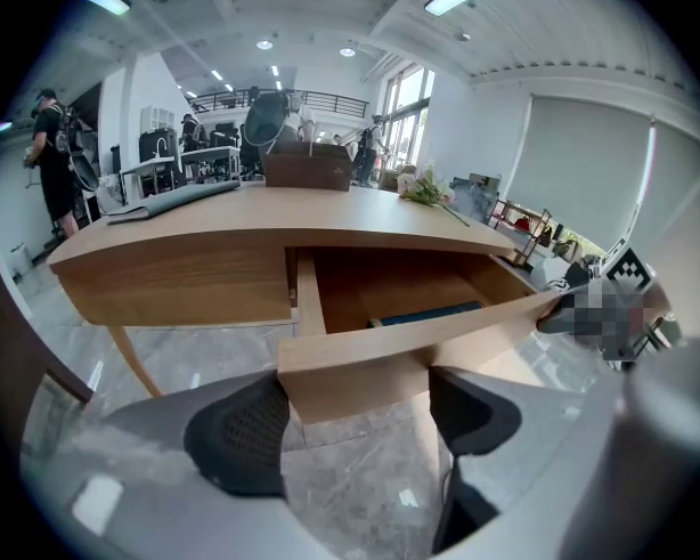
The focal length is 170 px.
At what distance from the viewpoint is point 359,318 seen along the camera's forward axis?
20.4 centimetres

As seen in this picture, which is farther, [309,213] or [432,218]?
[432,218]

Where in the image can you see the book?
(426, 316)

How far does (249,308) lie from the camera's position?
0.612ft

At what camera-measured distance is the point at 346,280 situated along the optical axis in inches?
9.79

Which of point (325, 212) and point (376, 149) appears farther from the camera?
point (376, 149)

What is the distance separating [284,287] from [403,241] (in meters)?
0.133

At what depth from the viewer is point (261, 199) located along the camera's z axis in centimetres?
21.7

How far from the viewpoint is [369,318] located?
0.675 feet

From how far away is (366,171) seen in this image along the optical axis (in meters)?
3.225

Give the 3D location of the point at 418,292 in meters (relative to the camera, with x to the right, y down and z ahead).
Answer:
(0.108, 0.020, 0.256)

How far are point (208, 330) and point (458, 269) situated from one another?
0.779m

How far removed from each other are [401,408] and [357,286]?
39.4cm

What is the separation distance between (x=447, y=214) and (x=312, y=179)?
0.315 metres

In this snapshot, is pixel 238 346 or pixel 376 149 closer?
pixel 238 346

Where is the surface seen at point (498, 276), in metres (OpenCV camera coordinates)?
(0.262, -0.007, 0.244)

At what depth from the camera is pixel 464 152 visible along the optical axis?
2.199 m

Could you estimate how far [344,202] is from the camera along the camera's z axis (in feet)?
0.802
